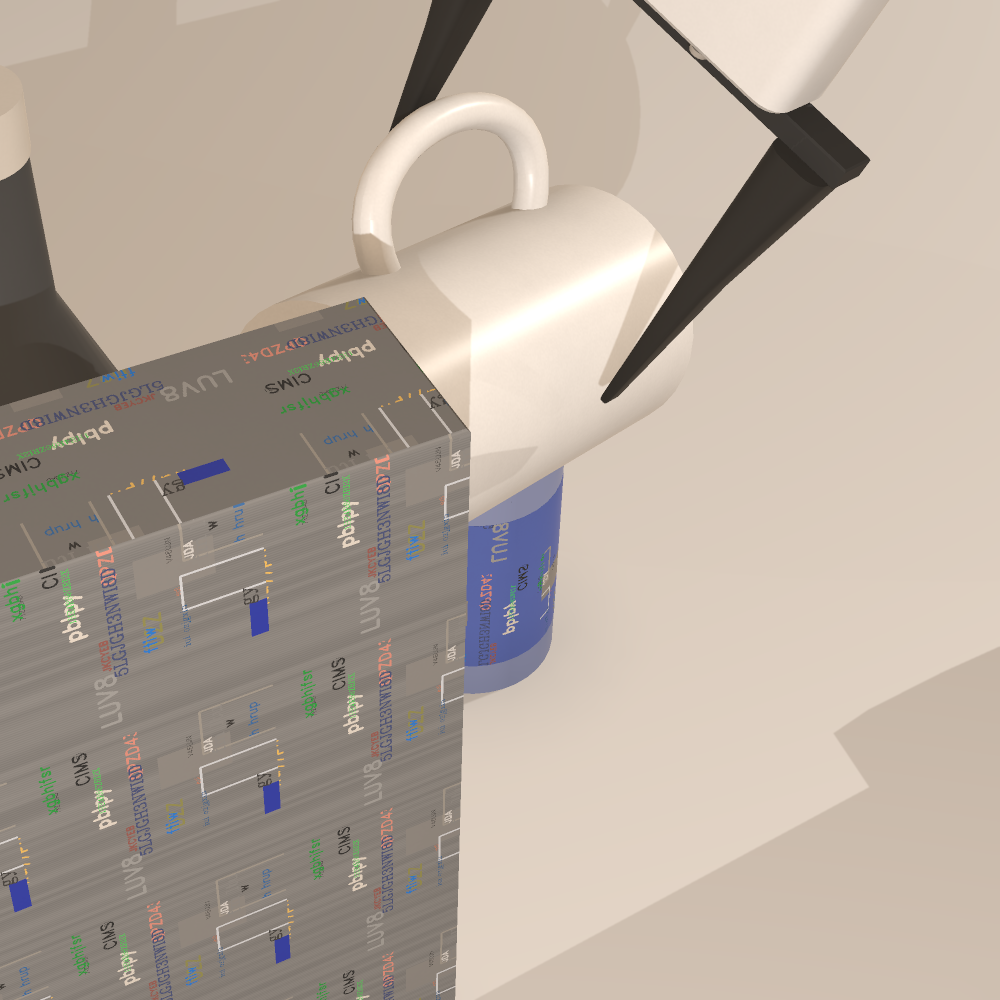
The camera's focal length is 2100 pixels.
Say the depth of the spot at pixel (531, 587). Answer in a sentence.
It's 74.3 centimetres away.
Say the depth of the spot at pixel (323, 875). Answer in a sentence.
It's 51.2 centimetres away.
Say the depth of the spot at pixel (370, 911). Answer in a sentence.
It's 53.2 centimetres away.
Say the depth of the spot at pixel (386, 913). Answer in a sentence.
It's 53.6 centimetres away.
